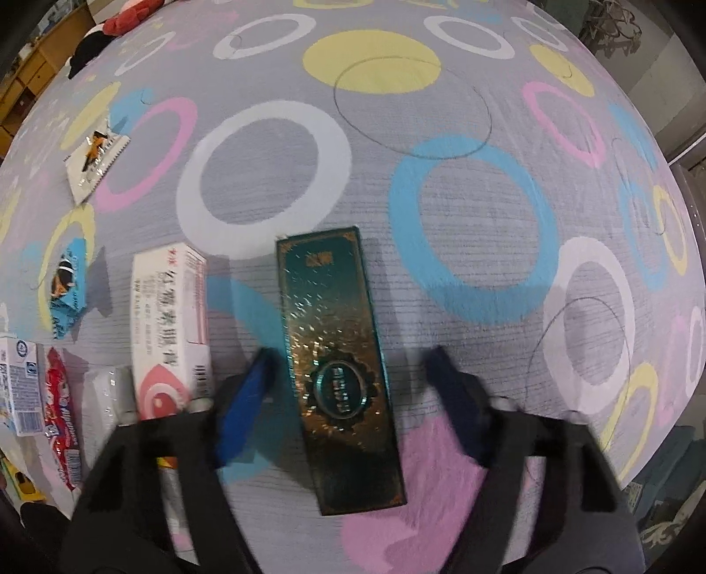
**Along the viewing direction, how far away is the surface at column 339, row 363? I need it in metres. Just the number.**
0.093

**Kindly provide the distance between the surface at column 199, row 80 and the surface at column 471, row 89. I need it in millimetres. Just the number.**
222

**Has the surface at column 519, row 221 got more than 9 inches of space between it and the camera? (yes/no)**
no

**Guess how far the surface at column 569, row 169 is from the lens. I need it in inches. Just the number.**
5.4

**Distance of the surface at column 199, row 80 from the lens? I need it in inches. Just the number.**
6.1

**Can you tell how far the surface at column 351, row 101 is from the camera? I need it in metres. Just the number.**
0.144

